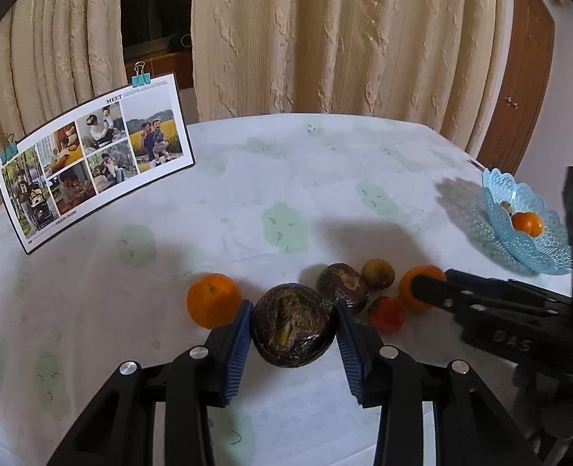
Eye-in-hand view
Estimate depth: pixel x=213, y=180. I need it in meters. 0.300 m
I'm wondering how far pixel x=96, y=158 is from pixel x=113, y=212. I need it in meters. 0.076 m
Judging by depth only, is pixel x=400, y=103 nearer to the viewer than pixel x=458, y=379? Nope
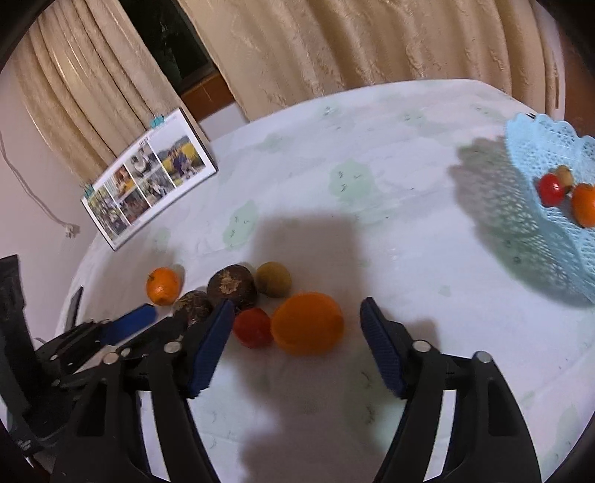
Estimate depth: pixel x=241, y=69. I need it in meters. 0.479 m
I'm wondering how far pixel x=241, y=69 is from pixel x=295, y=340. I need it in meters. 0.659 m
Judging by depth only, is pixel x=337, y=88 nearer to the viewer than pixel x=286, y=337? Nope
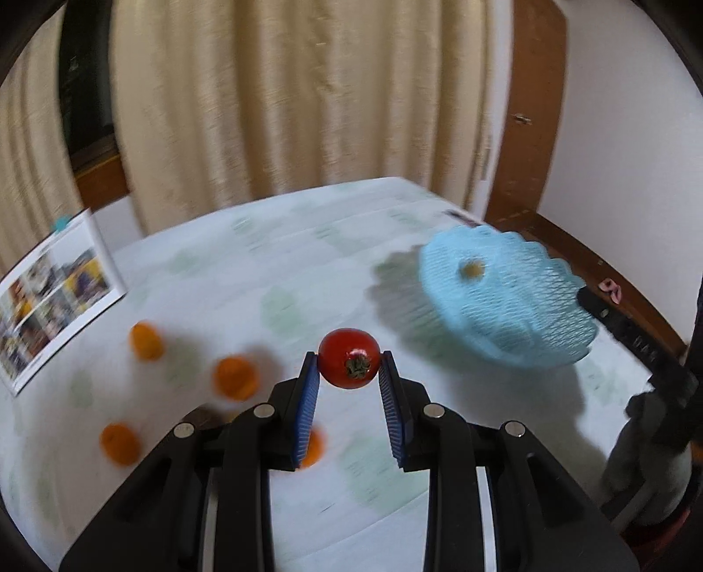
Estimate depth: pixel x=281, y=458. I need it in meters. 0.064 m
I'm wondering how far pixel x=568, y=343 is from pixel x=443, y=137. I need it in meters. 0.852 m
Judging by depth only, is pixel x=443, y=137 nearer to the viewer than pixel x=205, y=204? Nope
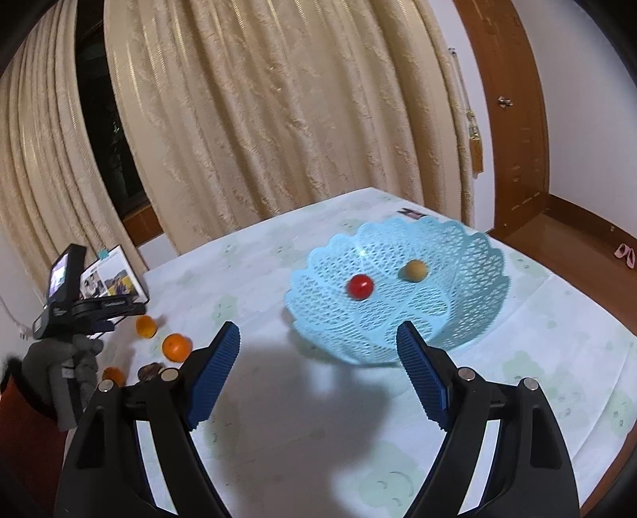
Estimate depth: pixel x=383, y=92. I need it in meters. 0.673 m
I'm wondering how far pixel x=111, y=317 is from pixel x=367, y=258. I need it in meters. 0.338 m
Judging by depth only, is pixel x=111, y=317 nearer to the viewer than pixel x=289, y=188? Yep
